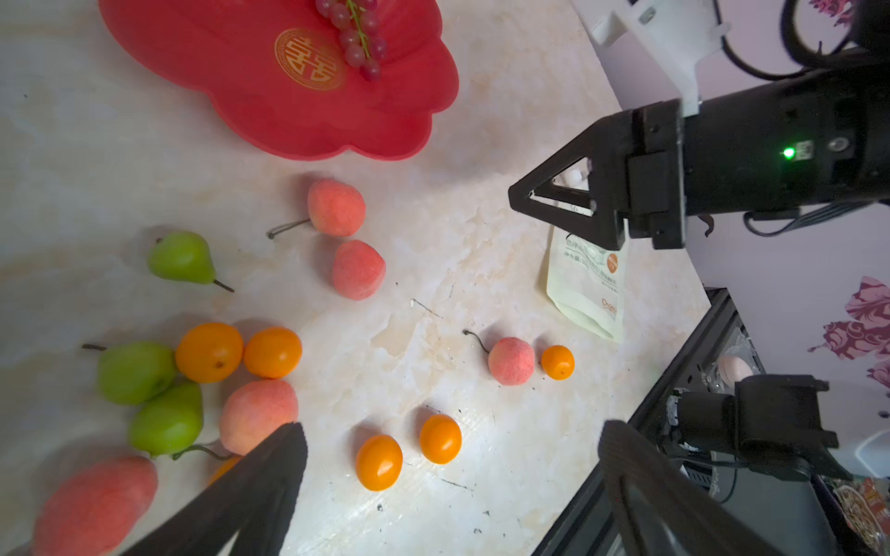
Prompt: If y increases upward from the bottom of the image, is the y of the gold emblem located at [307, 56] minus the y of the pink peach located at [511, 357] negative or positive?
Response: Positive.

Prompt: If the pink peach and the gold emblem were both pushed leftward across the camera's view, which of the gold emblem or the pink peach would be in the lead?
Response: The gold emblem.

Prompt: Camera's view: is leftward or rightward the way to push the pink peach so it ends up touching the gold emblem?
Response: Leftward.

